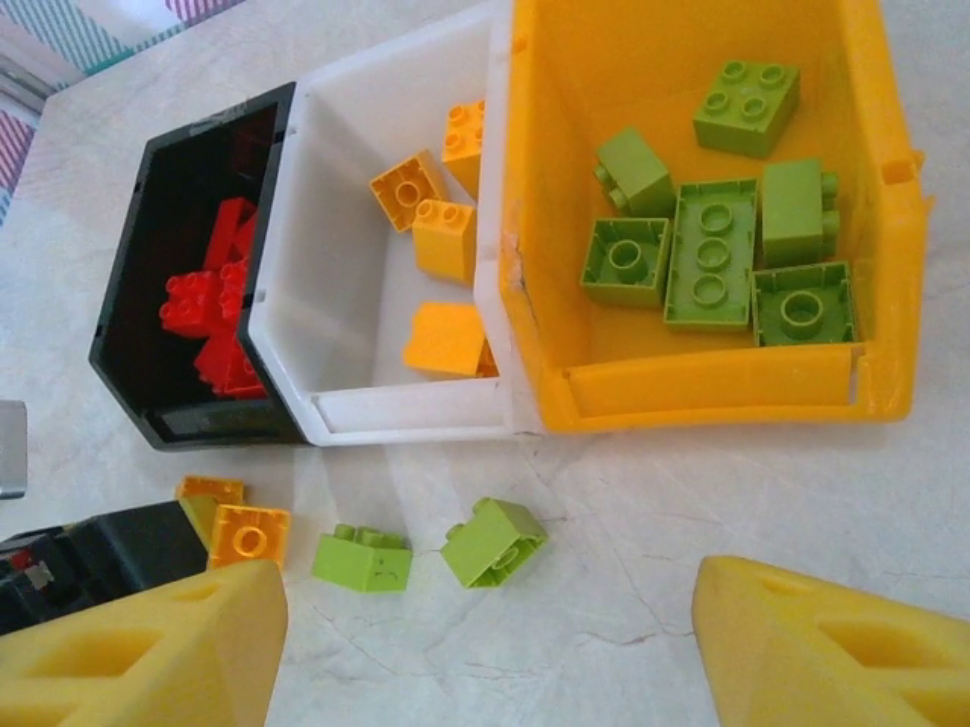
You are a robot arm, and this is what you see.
Prompt: vertical distance from gripper axis to the orange bin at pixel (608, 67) (gripper frame)? Round it.
Response: up by 8 cm

Prompt: How far to the side of the end effector does the yellow lego at pixel (443, 227) lie? Round it.
Response: left by 2 cm

Prompt: How far must the jaws travel forward to reach the level of the orange bin? Round it.
Response: 23 cm

Prompt: Give the fingertip-relative position of the lime green lego at pixel (749, 106), gripper frame. Round it.
Response: right by 11 cm / up by 6 cm / forward by 20 cm

Prompt: For the orange bin, what's the left/right correction for the gripper? Round it.
Response: right by 6 cm

